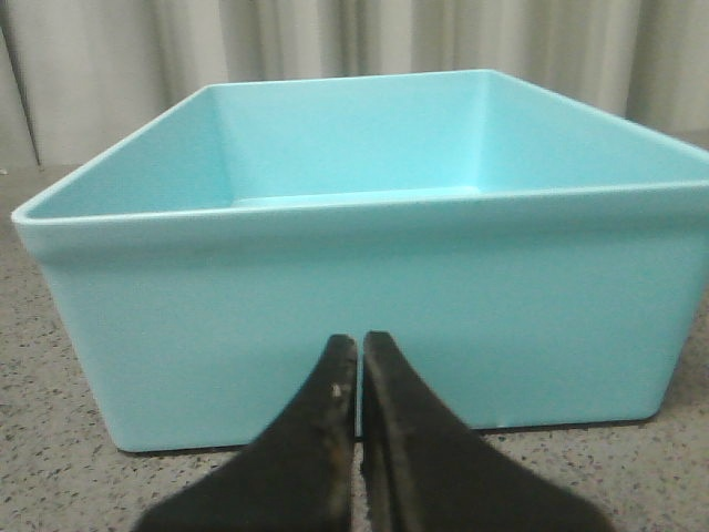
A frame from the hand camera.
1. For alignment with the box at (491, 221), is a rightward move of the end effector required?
yes
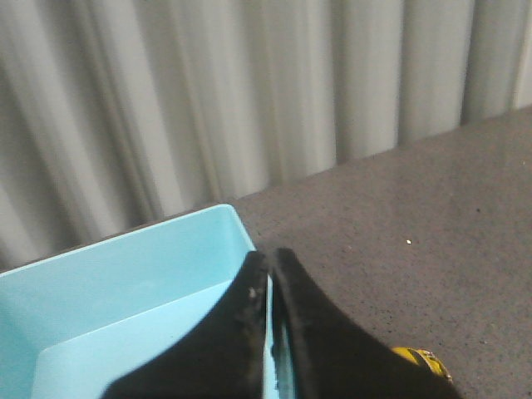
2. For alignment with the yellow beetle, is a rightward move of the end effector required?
yes
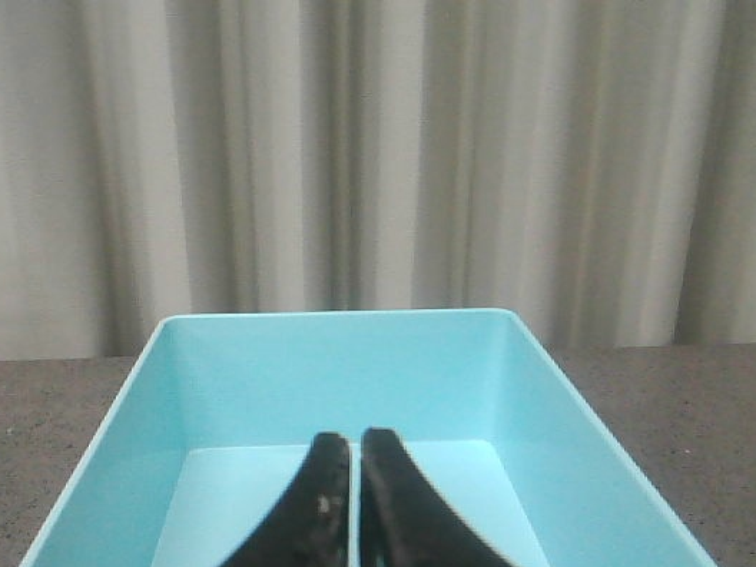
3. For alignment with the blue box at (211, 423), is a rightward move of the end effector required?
no
